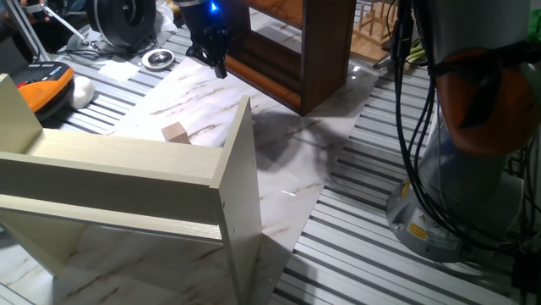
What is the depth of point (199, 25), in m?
0.734
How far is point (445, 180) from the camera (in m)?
0.669
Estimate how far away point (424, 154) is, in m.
0.707
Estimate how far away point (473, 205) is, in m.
0.665
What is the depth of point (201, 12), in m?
0.718
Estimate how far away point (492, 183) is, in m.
0.653
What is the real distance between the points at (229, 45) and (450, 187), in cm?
51.3
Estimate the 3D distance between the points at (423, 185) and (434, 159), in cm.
5.0
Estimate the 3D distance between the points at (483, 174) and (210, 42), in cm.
55.3
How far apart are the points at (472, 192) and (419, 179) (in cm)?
8.9
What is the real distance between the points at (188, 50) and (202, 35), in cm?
4.1
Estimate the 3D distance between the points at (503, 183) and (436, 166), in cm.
11.0
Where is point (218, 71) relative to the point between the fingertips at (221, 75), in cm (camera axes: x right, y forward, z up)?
-0.4, -2.2, 0.5
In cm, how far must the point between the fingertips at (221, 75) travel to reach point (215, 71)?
2.6
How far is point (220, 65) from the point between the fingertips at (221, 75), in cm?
3.3
